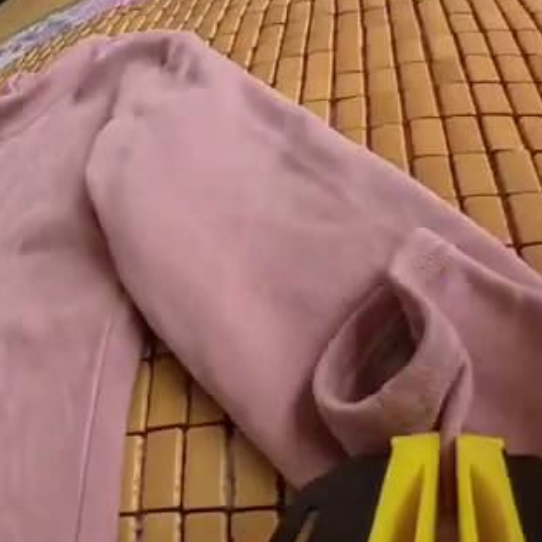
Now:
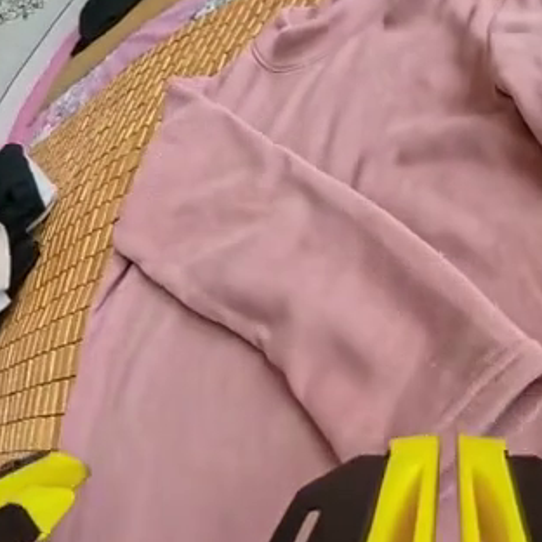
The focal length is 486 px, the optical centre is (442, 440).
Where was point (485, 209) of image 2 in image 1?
[58, 314]
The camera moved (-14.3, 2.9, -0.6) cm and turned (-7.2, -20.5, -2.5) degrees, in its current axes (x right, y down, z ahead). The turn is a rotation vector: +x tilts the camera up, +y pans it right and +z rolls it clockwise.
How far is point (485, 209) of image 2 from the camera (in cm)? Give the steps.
Match in image 1: (58, 314)
Lens distortion: too large to triangulate
Estimated depth ≈ 26.4 cm
